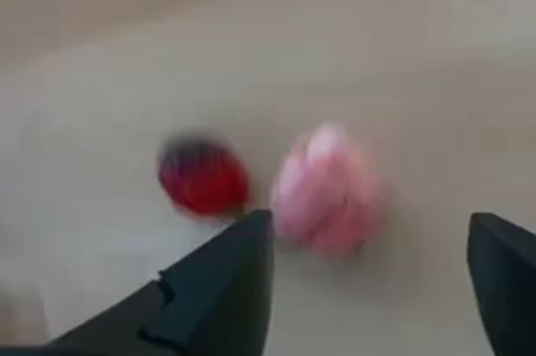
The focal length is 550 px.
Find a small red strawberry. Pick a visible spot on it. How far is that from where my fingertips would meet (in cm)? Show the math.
Where the fingertips would meet: at (373, 235), depth ≈ 11.0 cm
Small red strawberry: at (202, 172), depth ≈ 14.5 cm
Forward = object depth - fingertip depth = 14.5 - 11.0 = 3.5 cm
Right of the fingertips ≈ -4.1 cm
Down from the fingertips ≈ -1.0 cm
Distance = √(forward² + right² + down²) = √(3.5² + (-4.1)² + (-1.0)²) = 5.5 cm
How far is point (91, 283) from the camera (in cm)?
16.3
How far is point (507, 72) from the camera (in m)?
0.14
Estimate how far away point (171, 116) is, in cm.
15.6
